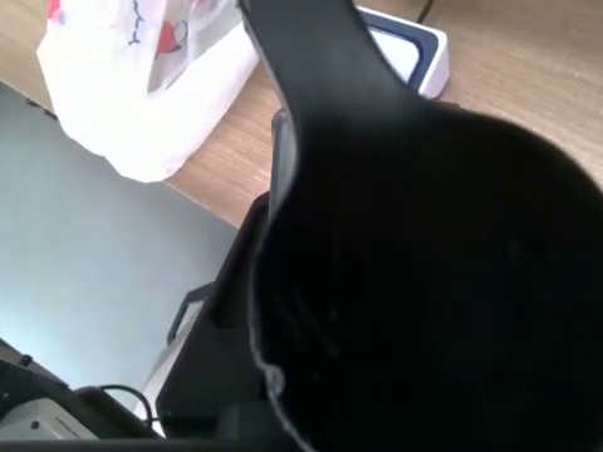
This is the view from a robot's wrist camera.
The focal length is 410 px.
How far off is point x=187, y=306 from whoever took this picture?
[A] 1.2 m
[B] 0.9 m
A
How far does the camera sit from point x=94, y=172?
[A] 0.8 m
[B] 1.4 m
B
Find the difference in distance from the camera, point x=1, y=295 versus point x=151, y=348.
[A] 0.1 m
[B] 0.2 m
B
